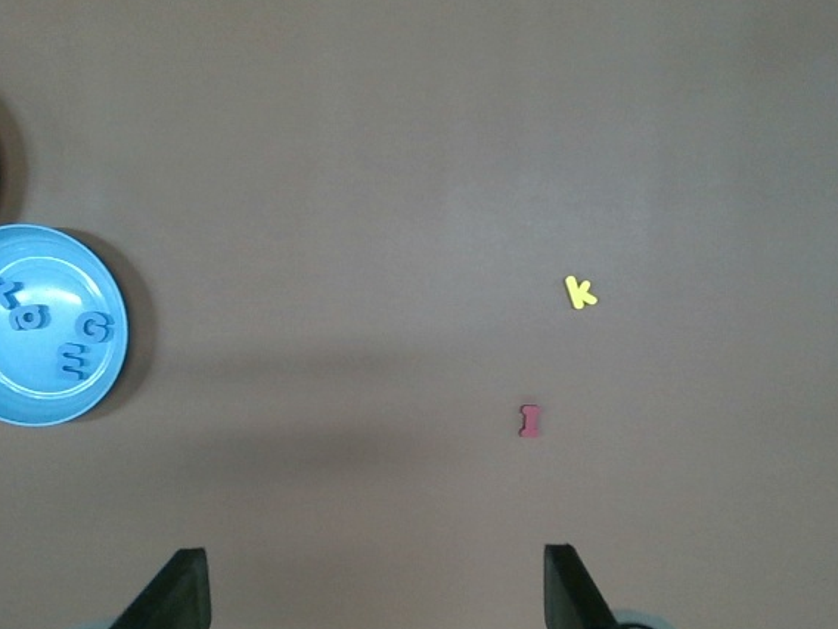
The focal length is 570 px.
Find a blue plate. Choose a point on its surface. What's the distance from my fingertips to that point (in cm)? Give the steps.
Where the fingertips would meet: pixel (376, 554), depth ~ 16.4 cm
Blue plate: pixel (33, 313), depth ~ 56.6 cm
Ahead = object depth - fingertip depth = 56.6 - 16.4 = 40.2 cm
Right of the fingertips ~ -37.1 cm
Down from the fingertips ~ -9.3 cm
Straight-line distance = sqrt(ahead**2 + right**2 + down**2) = sqrt(40.2**2 + (-37.1)**2 + (-9.3)**2) = 55.5 cm
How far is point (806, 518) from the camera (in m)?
0.57
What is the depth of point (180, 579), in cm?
13.1
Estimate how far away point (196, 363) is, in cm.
57.5
